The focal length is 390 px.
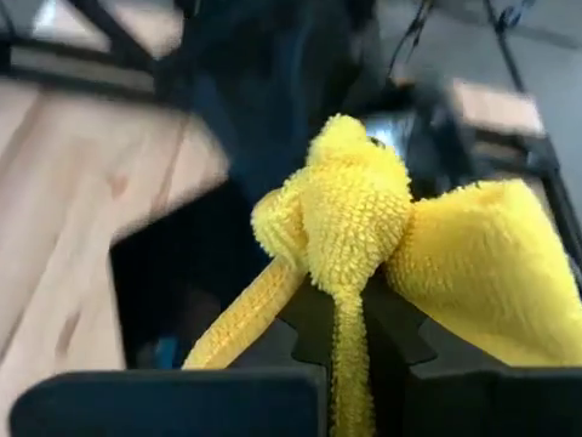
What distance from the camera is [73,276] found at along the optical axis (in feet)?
1.095

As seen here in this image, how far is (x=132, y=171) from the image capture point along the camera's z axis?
1.267 ft

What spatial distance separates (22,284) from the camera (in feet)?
1.061

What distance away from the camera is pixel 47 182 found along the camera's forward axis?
36.5 centimetres

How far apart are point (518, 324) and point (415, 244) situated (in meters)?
0.026

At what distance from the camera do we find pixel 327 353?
0.061 meters

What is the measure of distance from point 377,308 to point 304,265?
0.024m

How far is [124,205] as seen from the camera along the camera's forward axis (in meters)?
0.370

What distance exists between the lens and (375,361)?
74mm

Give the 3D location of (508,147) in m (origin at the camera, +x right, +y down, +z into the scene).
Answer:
(0.292, -0.095, 0.516)

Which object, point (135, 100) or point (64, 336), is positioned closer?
point (64, 336)

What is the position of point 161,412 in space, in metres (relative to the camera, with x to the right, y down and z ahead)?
(-0.011, 0.017, 0.035)

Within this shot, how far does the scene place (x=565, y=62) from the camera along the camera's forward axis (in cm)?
205.3

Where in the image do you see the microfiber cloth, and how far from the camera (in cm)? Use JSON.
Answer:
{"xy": [406, 243], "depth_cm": 9.0}

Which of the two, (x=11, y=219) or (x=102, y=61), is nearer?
(x=11, y=219)

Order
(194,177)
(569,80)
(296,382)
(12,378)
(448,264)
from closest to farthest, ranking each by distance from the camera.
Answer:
1. (296,382)
2. (448,264)
3. (12,378)
4. (194,177)
5. (569,80)

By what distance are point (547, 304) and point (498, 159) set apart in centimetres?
48.7
